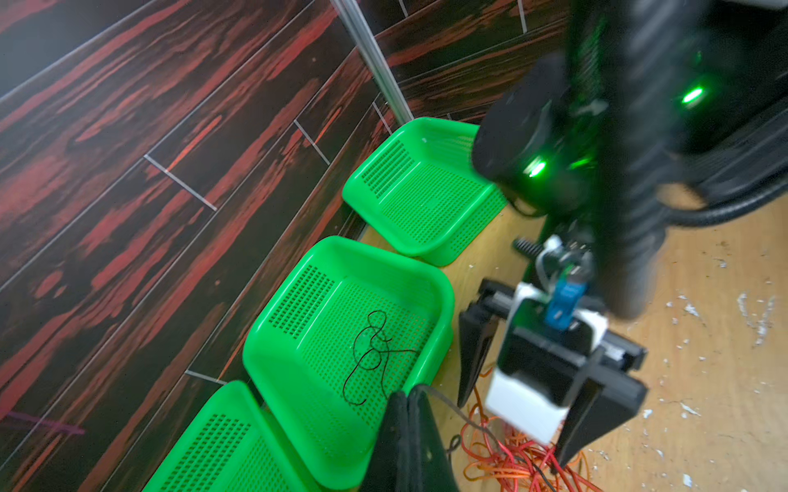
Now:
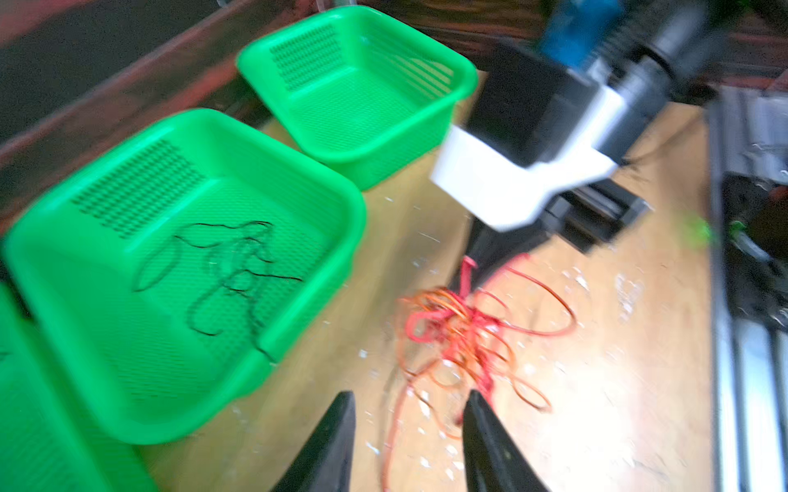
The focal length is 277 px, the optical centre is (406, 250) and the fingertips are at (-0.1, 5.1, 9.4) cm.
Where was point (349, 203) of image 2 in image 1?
[440, 286]
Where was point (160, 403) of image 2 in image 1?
[340, 459]
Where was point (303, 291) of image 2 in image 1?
[420, 360]
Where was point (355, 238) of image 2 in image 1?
[448, 315]
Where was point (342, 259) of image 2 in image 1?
[443, 330]
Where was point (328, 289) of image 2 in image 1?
[437, 355]
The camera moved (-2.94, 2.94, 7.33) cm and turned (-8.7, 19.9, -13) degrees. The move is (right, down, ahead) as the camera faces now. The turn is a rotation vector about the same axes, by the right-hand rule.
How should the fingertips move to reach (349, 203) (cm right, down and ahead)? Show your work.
In image 1: (440, 286)
Lens distortion: small, but non-square pixels can throw off triangulation
Depth ≈ 28.6 cm
Right of the camera ≈ -5.9 cm
Down from the camera ≈ -4.6 cm
From the fingertips = (right, down, depth) - fingertips = (-5.9, -4.6, 28.6) - (-0.1, 5.1, 9.4) = (-5.8, -9.7, 19.2) cm
Would closing now pinch that exact spot? no
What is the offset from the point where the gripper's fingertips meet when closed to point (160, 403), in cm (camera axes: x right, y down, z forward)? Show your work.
In image 1: (340, 459)
Lens distortion: small, but non-square pixels can throw off triangulation
Depth ≈ 22.7 cm
Right of the camera ≈ -20.3 cm
Down from the camera ≈ 11.8 cm
From the fingertips = (right, down, depth) - fingertips = (-20.3, 11.8, 22.7) - (-0.1, 5.1, 9.4) = (-20.2, 6.7, 13.3) cm
Would closing now pinch that exact spot? no
